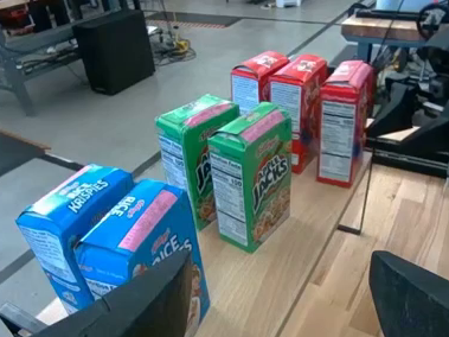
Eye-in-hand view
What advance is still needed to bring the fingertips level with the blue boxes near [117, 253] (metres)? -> About 0.10 metres along the axis.
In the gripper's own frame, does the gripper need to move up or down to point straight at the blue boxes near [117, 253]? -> Go down.
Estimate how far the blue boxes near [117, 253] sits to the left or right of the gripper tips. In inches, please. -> That's 3 inches left.
